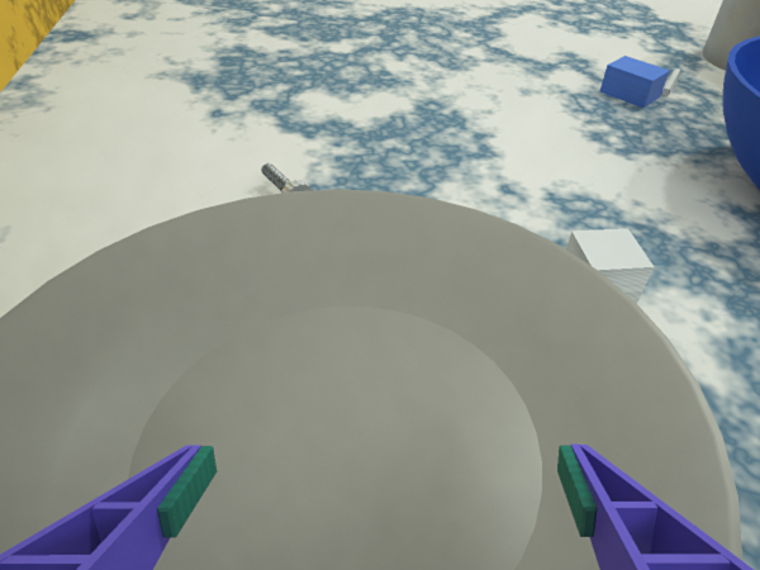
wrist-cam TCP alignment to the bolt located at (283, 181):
left by 55 millimeters; up by 40 millimeters
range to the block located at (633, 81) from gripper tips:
313 millimeters
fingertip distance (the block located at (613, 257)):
122 millimeters
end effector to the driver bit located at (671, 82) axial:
296 millimeters
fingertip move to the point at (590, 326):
right by 60 millimeters; up by 3 millimeters; forward by 70 millimeters
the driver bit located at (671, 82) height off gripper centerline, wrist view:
up by 88 millimeters
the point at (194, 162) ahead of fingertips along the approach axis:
174 millimeters
